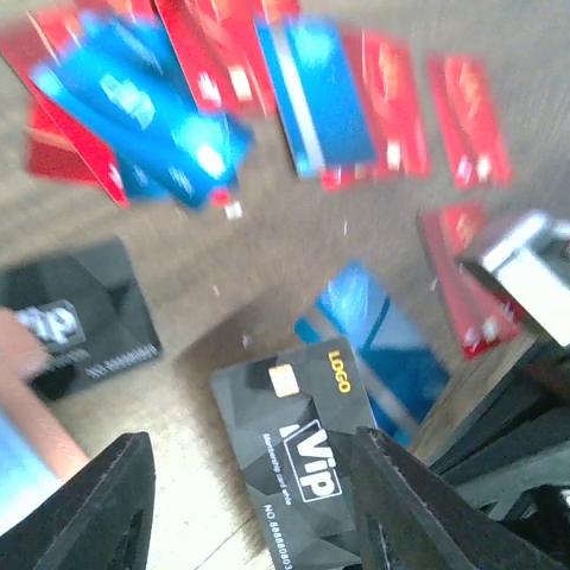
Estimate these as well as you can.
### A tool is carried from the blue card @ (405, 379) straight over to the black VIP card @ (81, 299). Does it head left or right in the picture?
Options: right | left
left

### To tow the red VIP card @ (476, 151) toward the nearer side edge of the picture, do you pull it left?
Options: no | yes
no

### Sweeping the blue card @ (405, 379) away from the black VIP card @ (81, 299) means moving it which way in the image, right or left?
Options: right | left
right

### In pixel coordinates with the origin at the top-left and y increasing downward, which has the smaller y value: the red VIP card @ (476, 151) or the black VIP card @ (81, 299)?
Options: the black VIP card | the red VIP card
the red VIP card

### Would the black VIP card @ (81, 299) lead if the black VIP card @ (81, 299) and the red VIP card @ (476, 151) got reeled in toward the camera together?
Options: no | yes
yes

